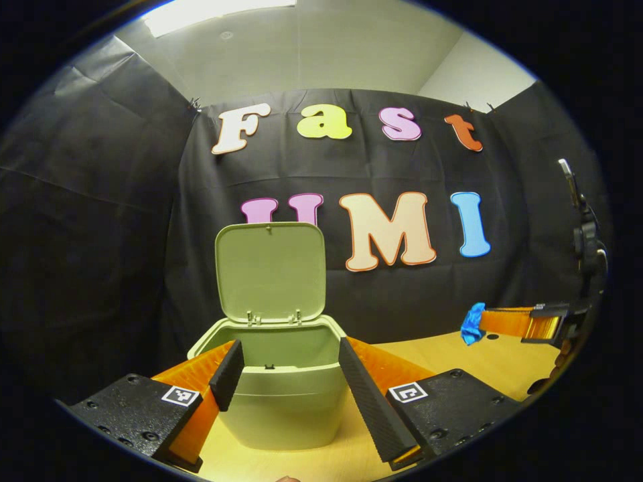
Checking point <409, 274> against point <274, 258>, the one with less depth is point <274, 258>.
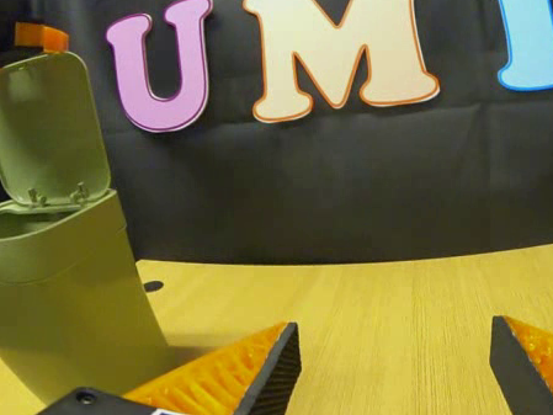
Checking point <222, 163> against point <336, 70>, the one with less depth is point <336, 70>.
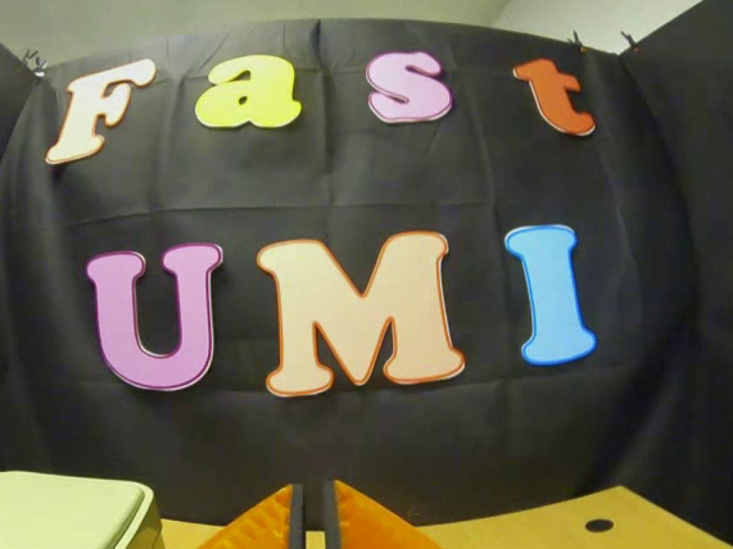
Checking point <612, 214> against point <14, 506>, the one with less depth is point <14, 506>.
